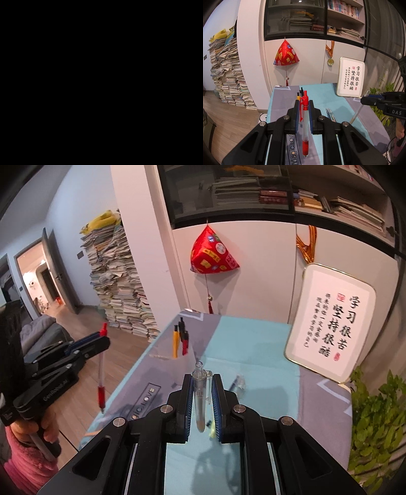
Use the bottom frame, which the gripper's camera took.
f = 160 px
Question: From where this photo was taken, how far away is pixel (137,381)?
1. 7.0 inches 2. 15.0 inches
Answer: 2

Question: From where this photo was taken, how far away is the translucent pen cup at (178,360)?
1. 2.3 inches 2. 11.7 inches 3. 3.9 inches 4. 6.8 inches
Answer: 2

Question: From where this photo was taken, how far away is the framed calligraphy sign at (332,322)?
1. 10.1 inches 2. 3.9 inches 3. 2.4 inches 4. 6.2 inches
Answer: 1

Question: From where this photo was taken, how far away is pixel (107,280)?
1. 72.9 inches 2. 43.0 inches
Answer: 2

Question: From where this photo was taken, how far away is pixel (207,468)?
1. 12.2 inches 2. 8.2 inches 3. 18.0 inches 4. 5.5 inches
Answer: 2

